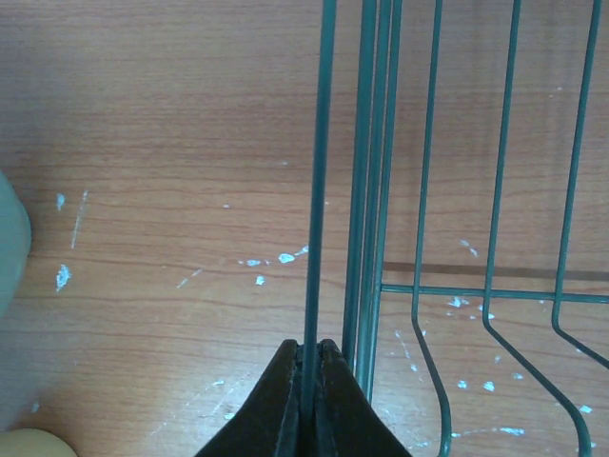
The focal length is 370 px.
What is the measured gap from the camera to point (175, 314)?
183 mm

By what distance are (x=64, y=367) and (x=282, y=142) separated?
15.9 centimetres

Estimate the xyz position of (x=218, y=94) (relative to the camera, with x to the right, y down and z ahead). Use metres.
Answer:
(-0.040, -0.062, 0.174)

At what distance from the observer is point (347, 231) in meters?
0.173

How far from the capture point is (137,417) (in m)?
0.188

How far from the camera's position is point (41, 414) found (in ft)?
0.629

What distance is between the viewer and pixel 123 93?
0.579ft

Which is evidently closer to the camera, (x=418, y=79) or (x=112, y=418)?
(x=418, y=79)

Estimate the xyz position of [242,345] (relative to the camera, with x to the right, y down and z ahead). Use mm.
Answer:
(-30, 58, 181)

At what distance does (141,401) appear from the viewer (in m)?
0.187

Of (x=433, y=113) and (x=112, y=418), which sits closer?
(x=433, y=113)

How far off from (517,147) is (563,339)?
0.091m

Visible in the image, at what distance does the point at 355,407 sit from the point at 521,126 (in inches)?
6.15

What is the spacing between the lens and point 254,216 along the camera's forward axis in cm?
17.6

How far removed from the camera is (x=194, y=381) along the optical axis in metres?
0.184

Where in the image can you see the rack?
[318, 190]

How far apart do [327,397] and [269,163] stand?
0.415 ft
